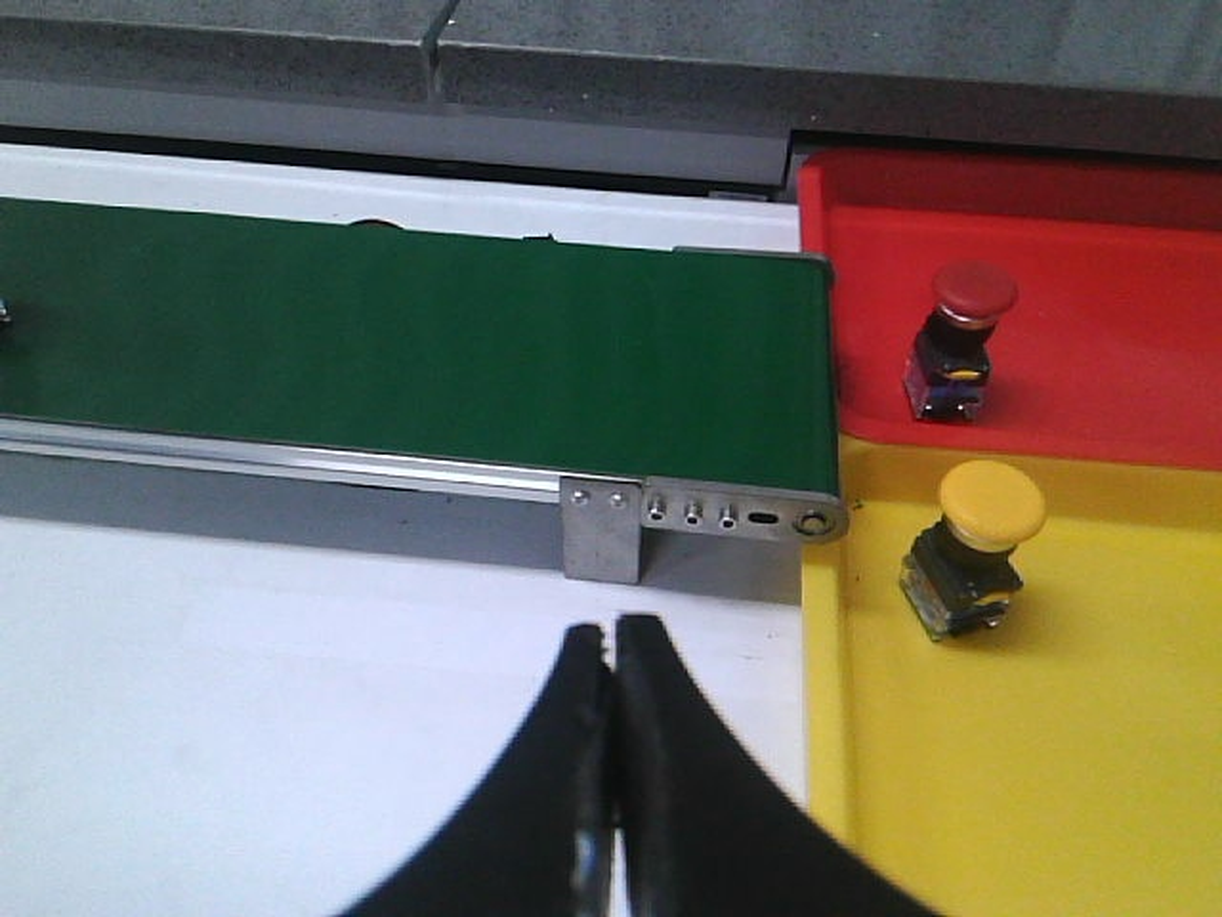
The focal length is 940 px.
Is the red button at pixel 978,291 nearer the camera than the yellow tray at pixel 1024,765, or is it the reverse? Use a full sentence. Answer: The red button at pixel 978,291 and the yellow tray at pixel 1024,765 differ in depth, and the closer of them is the yellow tray.
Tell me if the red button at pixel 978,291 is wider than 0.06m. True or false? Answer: False.
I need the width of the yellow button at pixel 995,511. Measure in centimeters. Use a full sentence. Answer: Width-wise, the yellow button at pixel 995,511 comes in at 3.6cm.
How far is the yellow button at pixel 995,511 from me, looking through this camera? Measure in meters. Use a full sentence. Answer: From the lens, the yellow button at pixel 995,511 is about 0.346m away.
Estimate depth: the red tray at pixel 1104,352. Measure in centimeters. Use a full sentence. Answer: The range from the camera to the red tray at pixel 1104,352 is 51.5cm.
